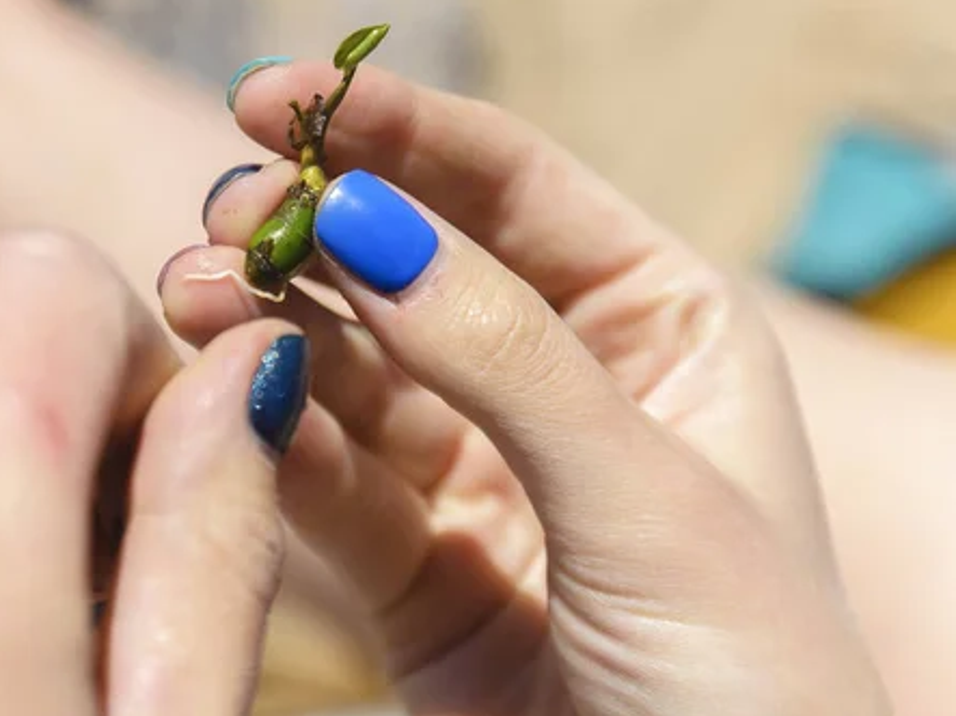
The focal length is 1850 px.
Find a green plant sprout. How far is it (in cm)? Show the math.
Location: (307, 188)
Edges: (257, 296), (367, 26)
Span in the image = sqrt((367 - 257)^2 + (296 - 26)^2) = 292 px
True span: about 3.8 cm
Distance from the camera = focal length * true span / span in the image = 1850 * 3.8 / 292 = 24.1 cm
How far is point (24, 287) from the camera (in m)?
0.223
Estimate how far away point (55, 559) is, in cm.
20.5
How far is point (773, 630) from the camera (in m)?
0.236
